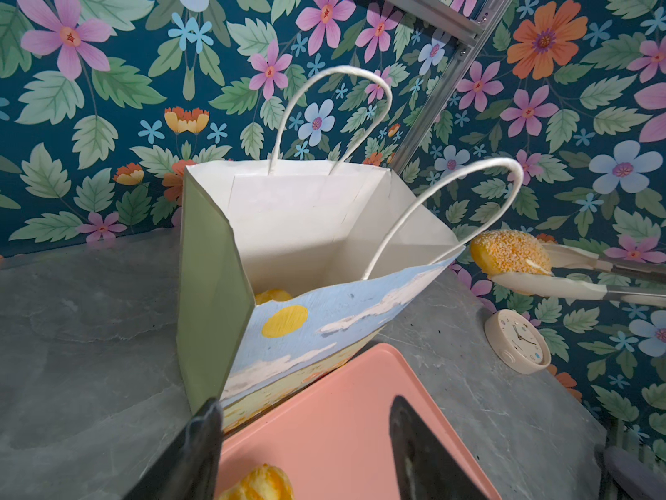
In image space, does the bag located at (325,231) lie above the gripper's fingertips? Yep.
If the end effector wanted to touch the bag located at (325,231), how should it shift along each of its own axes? 2.5 cm right, 4.3 cm down, 25.0 cm forward.
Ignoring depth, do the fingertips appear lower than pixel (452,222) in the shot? Yep.
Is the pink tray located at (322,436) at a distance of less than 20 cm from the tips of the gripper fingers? Nope.
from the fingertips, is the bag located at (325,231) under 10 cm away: Nope.
